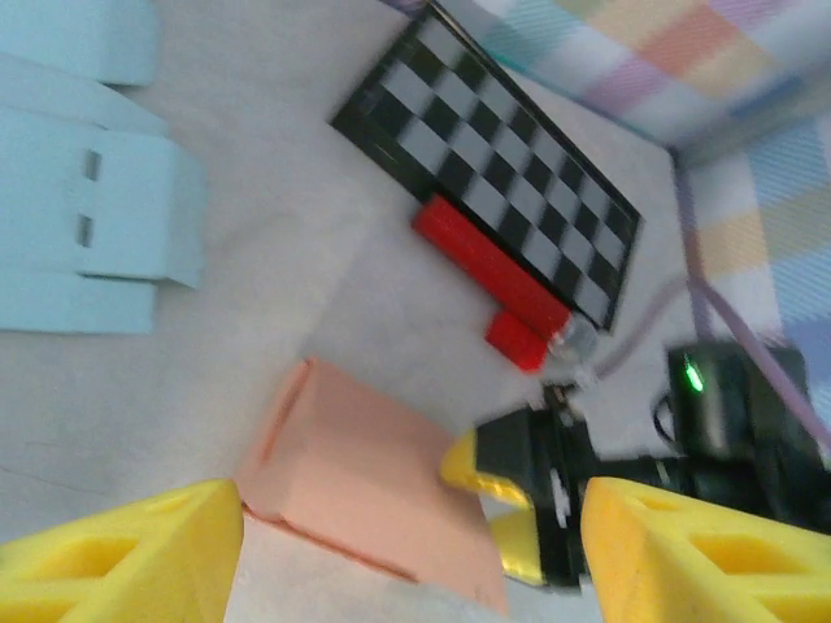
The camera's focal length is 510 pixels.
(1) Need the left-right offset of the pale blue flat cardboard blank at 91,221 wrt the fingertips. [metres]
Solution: 0.196 m left.
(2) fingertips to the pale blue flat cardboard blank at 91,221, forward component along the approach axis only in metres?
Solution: Roughly 0.239 m.
